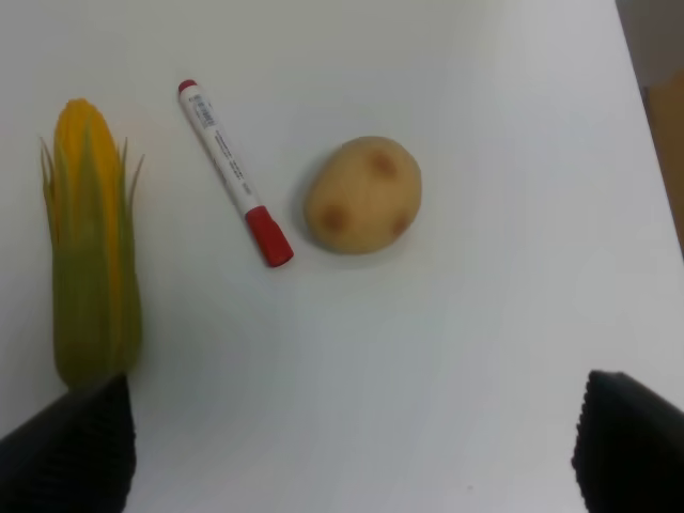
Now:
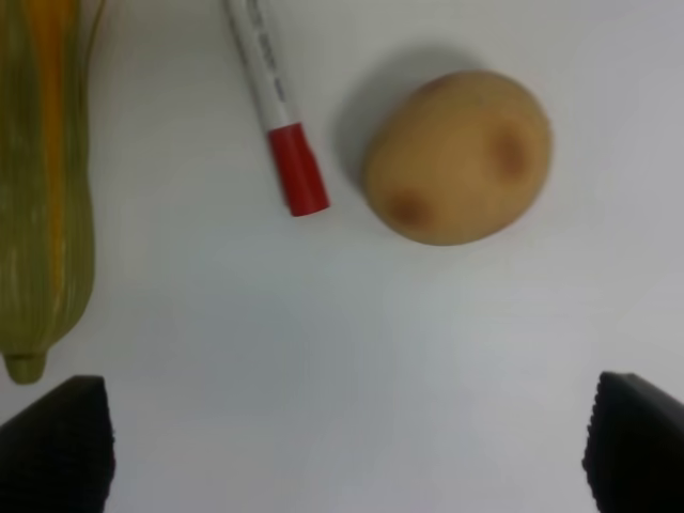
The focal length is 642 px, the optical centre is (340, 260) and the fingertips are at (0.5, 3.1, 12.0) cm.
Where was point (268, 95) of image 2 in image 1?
[240, 194]
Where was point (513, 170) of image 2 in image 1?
[388, 173]
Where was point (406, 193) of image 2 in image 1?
[329, 208]
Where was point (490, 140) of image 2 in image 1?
[369, 159]
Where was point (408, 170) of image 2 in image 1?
[327, 194]
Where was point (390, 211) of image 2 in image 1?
[323, 225]
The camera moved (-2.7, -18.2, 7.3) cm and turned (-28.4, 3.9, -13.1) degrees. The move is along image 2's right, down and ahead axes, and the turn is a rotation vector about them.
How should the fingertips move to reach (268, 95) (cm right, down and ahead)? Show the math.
Same point in image 1: (240, 194)
Lens distortion: small
Corrected for the turn = (240, 194) rotated by (28.4, -3.9, 13.1) degrees = (232, -213)
Parallax in y = -213 - 95 = -308 px
Pixels from centre = -213 - 260 = -473 px
Depth = (focal length · move down - pixels from centre · move ahead) / parallax = (642 · (-18.2) - (-473) · 7.3) / (-308) = (-11684.4 - (-3452.9)) / (-308) = -8231.5 / (-308) = 26.7 cm
Right of the camera = (x - centre x) · depth / focal length = (268 - 340) · 26.7 / 642 = -3.0 cm
Down from the camera = (y - centre y) · depth / focal length = (95 - 260) · 26.7 / 642 = -6.9 cm
From the fingertips = (right, down, depth) - fingertips = (-3.0, -6.9, 26.7) - (0.5, 3.1, 12.0) = (-3.5, -10.0, 14.7) cm
Would the fingertips close on that exact spot? no
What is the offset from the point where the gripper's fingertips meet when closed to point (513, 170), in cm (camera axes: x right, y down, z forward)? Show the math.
Same point in image 1: (388, 173)
Lens distortion: small
Corrected for the turn = (388, 173) rotated by (28.4, -3.9, 13.1) degrees = (414, -191)
Parallax in y = -191 - 170 = -361 px
Pixels from centre = -191 - 260 = -451 px
Depth = (focal length · move down - pixels from centre · move ahead) / parallax = (642 · (-18.2) - (-451) · 7.3) / (-361) = (-11684.4 - (-3292.3)) / (-361) = -8392.1 / (-361) = 23.2 cm
Right of the camera = (x - centre x) · depth / focal length = (513 - 340) · 23.2 / 642 = 6.3 cm
Down from the camera = (y - centre y) · depth / focal length = (170 - 260) · 23.2 / 642 = -3.3 cm
From the fingertips = (right, down, depth) - fingertips = (6.3, -3.3, 23.2) - (0.5, 3.1, 12.0) = (5.8, -6.4, 11.2) cm
Would the fingertips close on that exact spot? no
